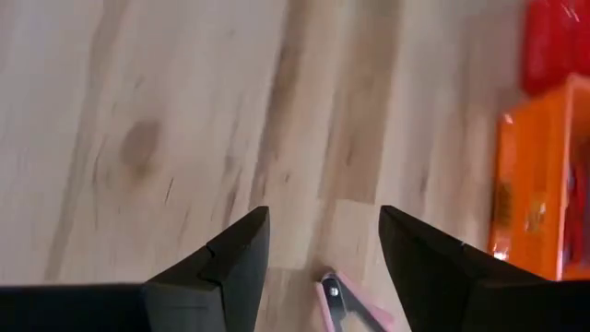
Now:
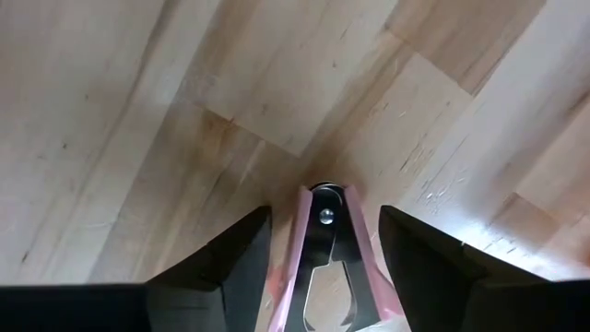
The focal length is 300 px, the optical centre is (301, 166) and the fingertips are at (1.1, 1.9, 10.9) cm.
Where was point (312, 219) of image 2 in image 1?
[327, 295]
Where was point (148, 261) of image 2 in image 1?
out of view
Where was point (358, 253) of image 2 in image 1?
[359, 303]
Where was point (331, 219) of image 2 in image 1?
[336, 292]
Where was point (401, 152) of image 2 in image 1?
[352, 247]
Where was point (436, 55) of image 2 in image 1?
[347, 195]
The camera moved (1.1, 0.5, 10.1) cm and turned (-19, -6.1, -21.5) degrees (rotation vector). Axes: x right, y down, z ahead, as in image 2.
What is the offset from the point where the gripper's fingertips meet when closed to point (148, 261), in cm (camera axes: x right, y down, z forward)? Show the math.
Match in image 1: out of view, so can't triangulate
Depth by eye ≈ 10.6 cm
Right of the camera = (x - centre x) * depth / focal length = (148 - 301) * 10.6 / 300 = -5.4 cm
Down from the camera = (y - centre y) * depth / focal length = (261 - 166) * 10.6 / 300 = 3.4 cm
From the fingertips = (right, down, depth) - fingertips = (-5.4, 3.4, 10.6) - (1.1, 1.9, 10.9) = (-6.5, 1.5, -0.3) cm
Is that point where the fingertips would close? no
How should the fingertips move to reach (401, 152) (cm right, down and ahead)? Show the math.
Match in image 1: (352, 247)
Lens distortion: small
Without the rotation = (352, 247) rotated by (19, 6.1, 21.5) degrees = (368, 167)
Parallax in x = 368 - 401 = -33 px
Pixels from centre = 368 - 301 = 67 px
Depth = (focal length * move right - pixels from centre * move ahead) / parallax = (300 * 1.1 - 67 * 10.1) / (-33) = (330 - 676.7) / (-33) = -346.7 / (-33) = 10.5 cm
Right of the camera = (x - centre x) * depth / focal length = (401 - 301) * 10.5 / 300 = 3.5 cm
Down from the camera = (y - centre y) * depth / focal length = (152 - 166) * 10.5 / 300 = -0.5 cm
From the fingertips = (right, down, depth) - fingertips = (3.5, -0.5, 10.5) - (1.1, 1.9, 10.9) = (2.4, -2.4, -0.4) cm
Is that point where the fingertips would close? no
